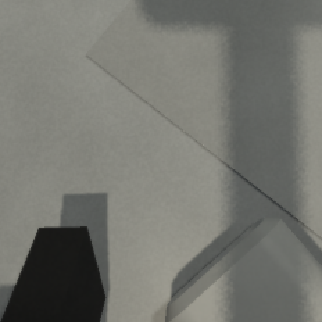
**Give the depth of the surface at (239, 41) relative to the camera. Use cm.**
14.2 centimeters

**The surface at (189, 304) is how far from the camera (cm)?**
12.5 centimeters

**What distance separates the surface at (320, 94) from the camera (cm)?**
13.9 centimeters

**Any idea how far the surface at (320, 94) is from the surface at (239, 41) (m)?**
0.024 meters

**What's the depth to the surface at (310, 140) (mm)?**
139 millimeters

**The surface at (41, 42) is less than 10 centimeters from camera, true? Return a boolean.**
false

